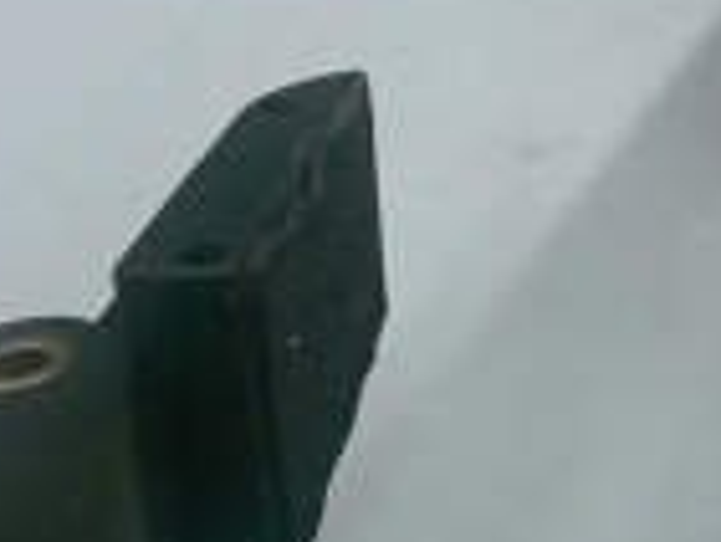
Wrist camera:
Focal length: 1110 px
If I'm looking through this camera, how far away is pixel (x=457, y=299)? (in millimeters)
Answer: Close to 185 mm.
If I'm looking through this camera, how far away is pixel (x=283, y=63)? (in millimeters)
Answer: Close to 234 mm.
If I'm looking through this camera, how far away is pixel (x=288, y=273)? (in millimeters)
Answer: Close to 85 mm.
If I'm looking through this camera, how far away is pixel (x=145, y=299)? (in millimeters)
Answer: Close to 80 mm.
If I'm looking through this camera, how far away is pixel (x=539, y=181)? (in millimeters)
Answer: Close to 197 mm.
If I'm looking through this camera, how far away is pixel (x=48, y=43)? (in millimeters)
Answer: Close to 256 mm.
